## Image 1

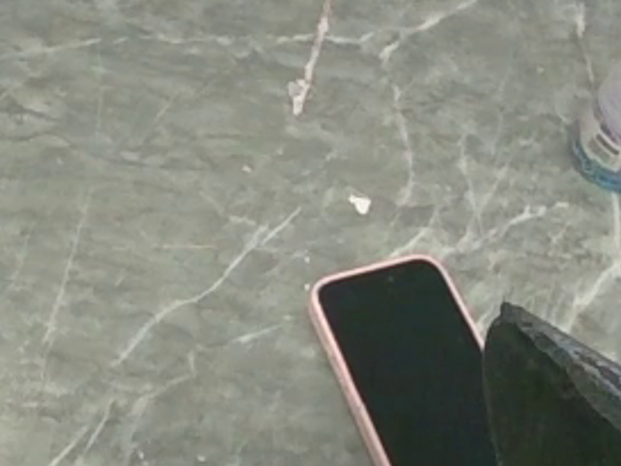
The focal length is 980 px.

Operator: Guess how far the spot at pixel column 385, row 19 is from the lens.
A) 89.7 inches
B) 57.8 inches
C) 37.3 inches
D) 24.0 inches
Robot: D) 24.0 inches
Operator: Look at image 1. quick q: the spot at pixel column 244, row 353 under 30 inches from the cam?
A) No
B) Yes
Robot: B) Yes
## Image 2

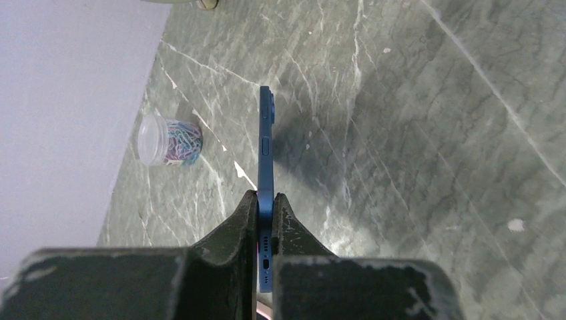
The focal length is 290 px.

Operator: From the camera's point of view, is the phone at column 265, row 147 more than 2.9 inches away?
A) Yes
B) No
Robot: A) Yes
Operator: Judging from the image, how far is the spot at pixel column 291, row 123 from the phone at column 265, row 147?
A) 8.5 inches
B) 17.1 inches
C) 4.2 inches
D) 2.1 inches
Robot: C) 4.2 inches
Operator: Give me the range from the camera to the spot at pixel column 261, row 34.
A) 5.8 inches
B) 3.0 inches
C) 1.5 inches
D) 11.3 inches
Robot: D) 11.3 inches
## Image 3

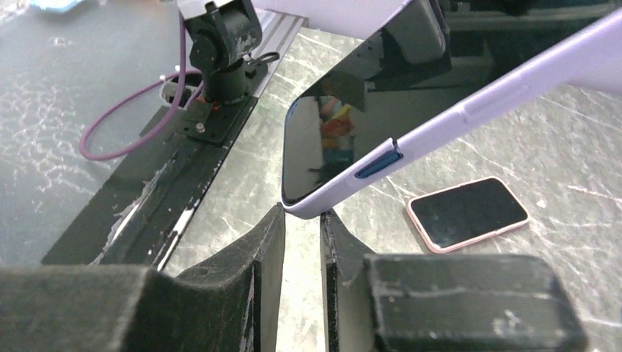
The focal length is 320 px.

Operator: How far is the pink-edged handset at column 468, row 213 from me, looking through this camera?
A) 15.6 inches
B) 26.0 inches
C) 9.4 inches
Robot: A) 15.6 inches
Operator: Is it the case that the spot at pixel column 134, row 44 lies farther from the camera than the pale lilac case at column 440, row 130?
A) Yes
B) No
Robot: A) Yes
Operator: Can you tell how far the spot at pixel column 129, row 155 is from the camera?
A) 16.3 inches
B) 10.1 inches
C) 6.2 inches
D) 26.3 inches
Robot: A) 16.3 inches
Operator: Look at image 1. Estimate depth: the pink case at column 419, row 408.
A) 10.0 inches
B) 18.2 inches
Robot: B) 18.2 inches
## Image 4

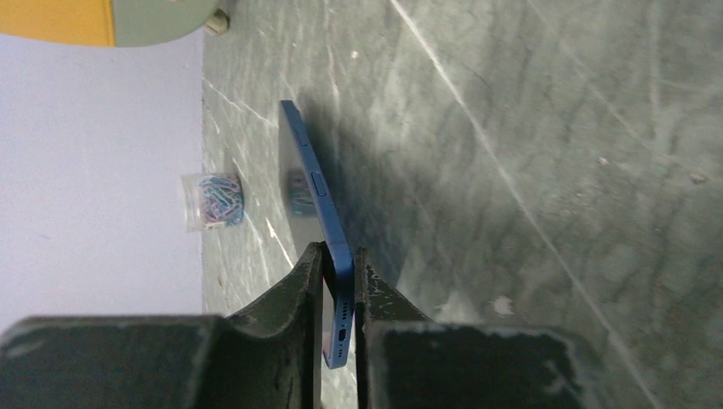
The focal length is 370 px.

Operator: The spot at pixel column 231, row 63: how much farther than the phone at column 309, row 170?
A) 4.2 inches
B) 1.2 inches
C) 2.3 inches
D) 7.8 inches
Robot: D) 7.8 inches
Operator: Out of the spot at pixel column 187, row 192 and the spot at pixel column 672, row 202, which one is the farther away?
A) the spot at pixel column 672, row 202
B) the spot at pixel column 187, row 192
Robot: B) the spot at pixel column 187, row 192
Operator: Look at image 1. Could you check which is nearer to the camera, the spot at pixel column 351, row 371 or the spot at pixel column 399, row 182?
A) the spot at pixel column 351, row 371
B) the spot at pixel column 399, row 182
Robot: A) the spot at pixel column 351, row 371
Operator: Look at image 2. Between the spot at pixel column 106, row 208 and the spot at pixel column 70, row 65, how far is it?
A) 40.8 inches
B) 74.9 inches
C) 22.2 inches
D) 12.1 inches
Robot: D) 12.1 inches
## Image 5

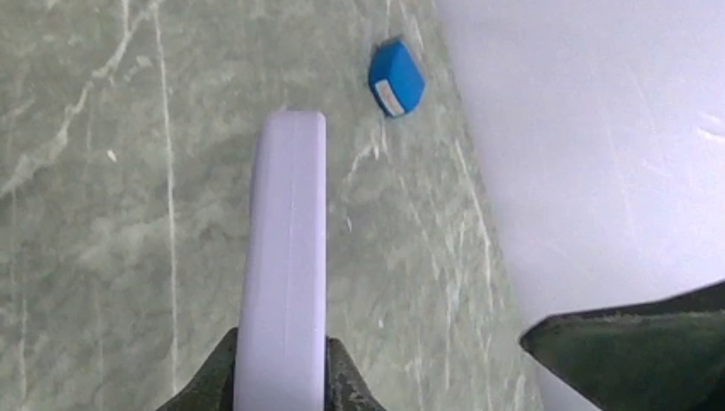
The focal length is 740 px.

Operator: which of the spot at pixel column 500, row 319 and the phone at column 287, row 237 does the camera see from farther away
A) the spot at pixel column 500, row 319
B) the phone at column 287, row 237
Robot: A) the spot at pixel column 500, row 319
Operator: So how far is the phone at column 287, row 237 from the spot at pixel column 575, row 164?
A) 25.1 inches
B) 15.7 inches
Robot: A) 25.1 inches
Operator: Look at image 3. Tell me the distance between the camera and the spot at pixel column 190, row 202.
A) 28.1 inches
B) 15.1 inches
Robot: B) 15.1 inches
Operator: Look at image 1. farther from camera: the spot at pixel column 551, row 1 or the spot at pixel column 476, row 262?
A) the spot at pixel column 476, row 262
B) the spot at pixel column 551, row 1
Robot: B) the spot at pixel column 551, row 1
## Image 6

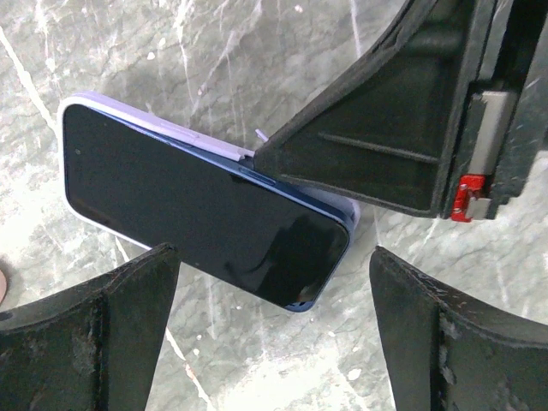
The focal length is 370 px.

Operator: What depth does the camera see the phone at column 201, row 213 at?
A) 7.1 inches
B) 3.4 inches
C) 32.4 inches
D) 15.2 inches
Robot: A) 7.1 inches
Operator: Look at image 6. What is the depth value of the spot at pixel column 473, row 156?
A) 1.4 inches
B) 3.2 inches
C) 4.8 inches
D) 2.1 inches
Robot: C) 4.8 inches
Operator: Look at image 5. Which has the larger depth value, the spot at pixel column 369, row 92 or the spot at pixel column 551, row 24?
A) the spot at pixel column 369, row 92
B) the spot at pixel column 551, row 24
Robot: B) the spot at pixel column 551, row 24
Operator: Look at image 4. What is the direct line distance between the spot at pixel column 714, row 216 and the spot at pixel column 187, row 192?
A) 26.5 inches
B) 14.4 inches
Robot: B) 14.4 inches
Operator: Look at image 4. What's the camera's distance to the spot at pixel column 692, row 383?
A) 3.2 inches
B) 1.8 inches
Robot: A) 3.2 inches
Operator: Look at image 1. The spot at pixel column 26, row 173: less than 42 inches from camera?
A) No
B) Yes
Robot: B) Yes
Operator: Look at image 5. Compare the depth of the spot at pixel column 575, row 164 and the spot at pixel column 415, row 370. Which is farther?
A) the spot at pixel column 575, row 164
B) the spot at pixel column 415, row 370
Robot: A) the spot at pixel column 575, row 164
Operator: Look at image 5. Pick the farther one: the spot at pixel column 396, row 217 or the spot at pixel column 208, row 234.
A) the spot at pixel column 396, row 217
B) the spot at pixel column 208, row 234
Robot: A) the spot at pixel column 396, row 217
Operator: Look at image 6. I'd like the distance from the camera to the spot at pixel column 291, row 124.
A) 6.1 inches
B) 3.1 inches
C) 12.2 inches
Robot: A) 6.1 inches
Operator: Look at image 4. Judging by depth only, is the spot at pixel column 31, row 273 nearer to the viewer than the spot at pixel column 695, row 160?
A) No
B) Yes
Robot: A) No
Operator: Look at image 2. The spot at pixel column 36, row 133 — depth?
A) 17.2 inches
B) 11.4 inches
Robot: A) 17.2 inches
